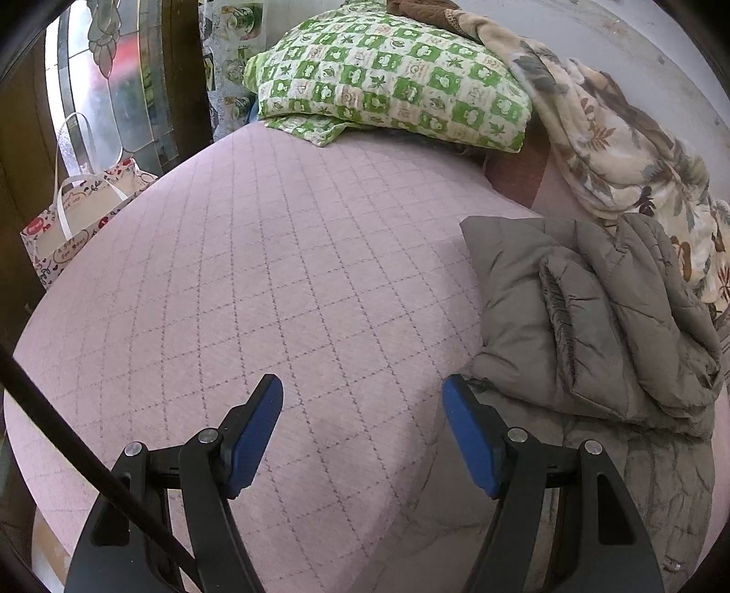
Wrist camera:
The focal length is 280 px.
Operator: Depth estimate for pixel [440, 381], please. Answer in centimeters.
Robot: about 20.4 cm
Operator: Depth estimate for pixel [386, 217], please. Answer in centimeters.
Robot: about 32.4 cm
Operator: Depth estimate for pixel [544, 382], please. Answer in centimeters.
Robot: about 16.0 cm
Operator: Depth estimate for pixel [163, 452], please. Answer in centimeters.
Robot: about 6.3 cm
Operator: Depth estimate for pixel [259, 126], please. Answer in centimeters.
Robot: about 46.7 cm
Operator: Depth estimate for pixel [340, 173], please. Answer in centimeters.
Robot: about 37.5 cm
